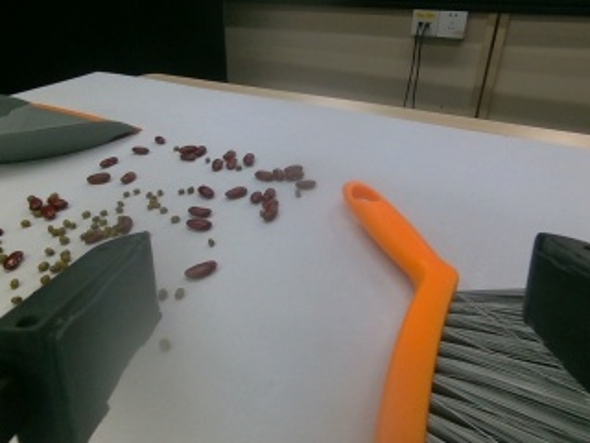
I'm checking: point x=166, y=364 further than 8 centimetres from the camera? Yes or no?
Yes

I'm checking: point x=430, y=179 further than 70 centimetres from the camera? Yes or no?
No

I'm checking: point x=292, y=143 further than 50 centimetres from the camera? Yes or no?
No

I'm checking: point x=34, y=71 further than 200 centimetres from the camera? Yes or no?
No

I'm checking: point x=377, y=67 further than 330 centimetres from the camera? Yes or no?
No

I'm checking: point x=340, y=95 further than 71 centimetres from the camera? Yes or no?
Yes

